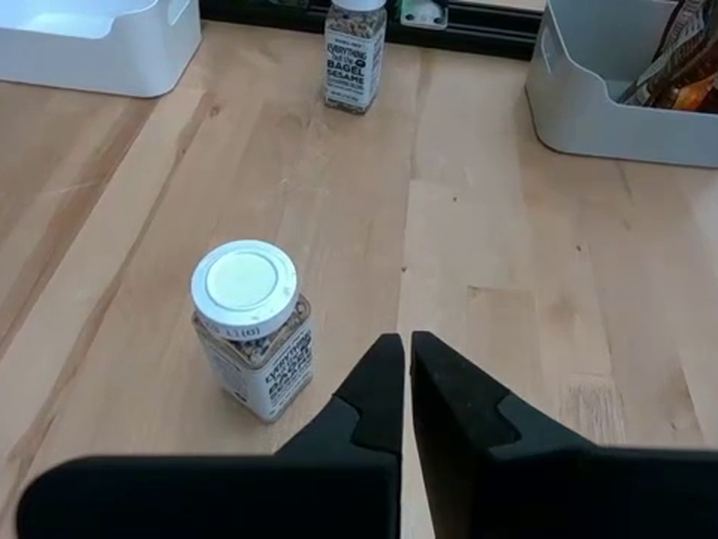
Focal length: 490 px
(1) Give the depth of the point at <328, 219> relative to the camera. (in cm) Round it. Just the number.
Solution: 37
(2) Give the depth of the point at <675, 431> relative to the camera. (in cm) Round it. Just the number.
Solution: 29
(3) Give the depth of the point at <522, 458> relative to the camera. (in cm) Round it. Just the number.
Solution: 6
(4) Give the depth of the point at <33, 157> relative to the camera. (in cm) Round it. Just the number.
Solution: 39
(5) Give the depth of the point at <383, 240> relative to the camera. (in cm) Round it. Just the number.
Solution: 36
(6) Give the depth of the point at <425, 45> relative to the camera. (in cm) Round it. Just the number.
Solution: 52
